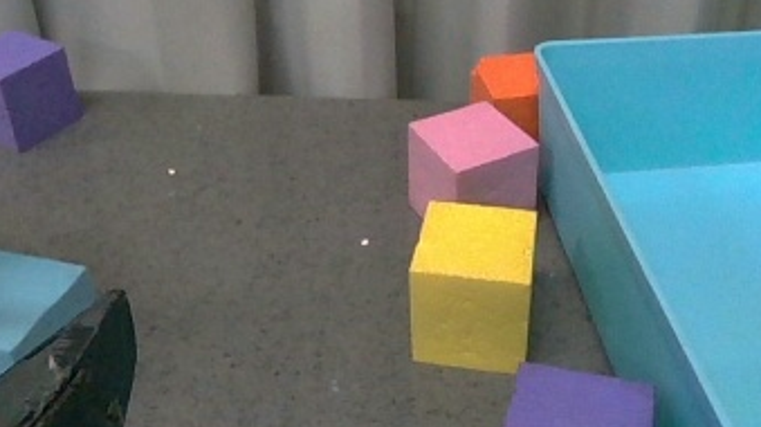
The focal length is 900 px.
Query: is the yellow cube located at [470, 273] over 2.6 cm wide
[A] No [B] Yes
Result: [B] Yes
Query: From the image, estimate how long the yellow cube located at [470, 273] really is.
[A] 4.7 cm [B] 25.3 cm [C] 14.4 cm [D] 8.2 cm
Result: [D] 8.2 cm
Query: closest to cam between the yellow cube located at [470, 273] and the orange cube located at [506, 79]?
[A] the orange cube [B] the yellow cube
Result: [B] the yellow cube
